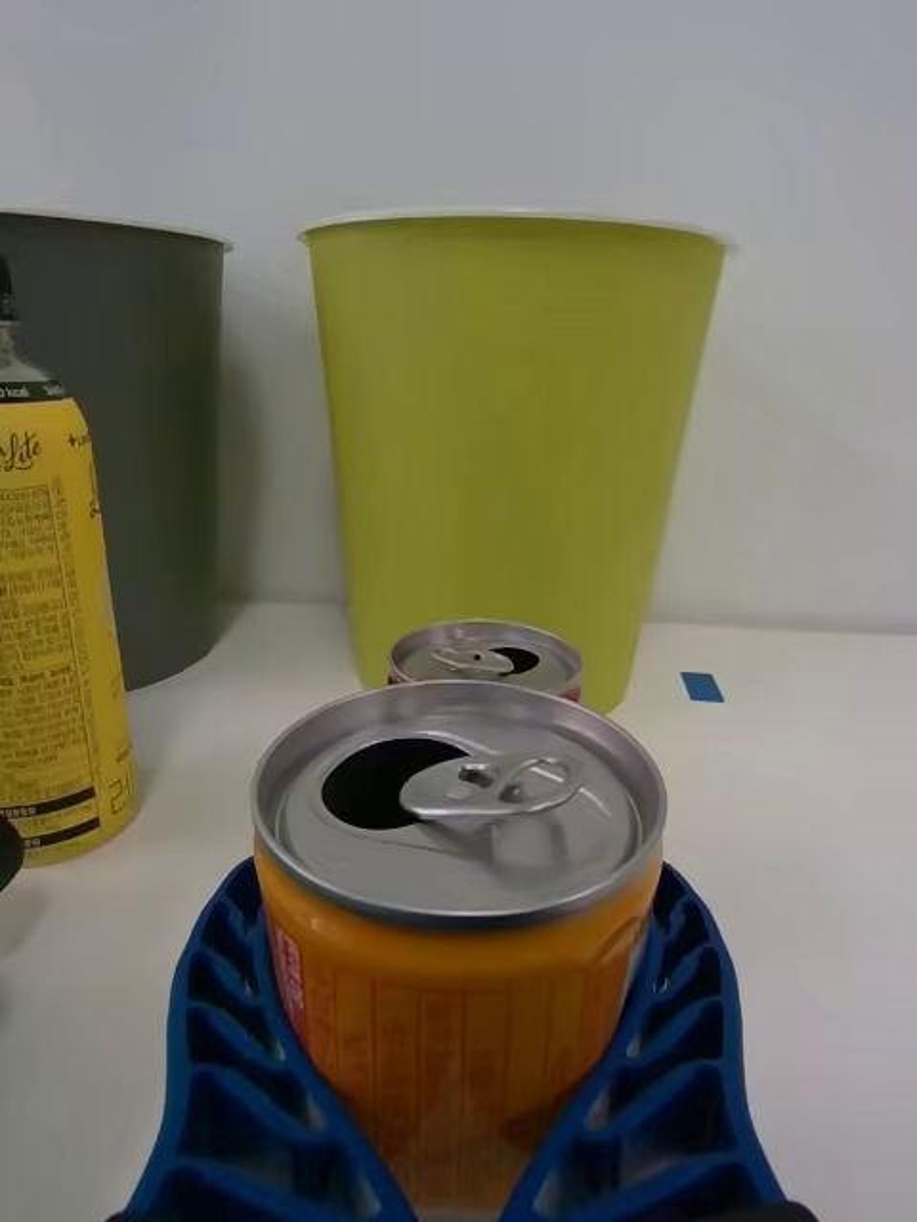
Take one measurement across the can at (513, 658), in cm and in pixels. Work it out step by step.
Physical span: about 5.1 cm
Opposite edges: (394, 646), (579, 665)
Apparent span = sqrt((579 - 394)^2 + (665 - 646)^2) = 186 px
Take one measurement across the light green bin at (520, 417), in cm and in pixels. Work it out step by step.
Physical span: about 16.4 cm
Opposite edges: (333, 436), (673, 472)
Apparent span = sqrt((673 - 333)^2 + (472 - 436)^2) = 342 px
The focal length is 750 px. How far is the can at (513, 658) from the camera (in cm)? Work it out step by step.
Depth = focal length * physical span / apparent span = 750 * 5.1 / 186 = 20.6 cm
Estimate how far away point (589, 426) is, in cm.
31.4
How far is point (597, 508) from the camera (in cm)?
33.5
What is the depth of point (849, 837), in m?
0.304
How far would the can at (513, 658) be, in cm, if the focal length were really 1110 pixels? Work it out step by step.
Depth = focal length * physical span / apparent span = 1110 * 5.1 / 186 = 30.4 cm
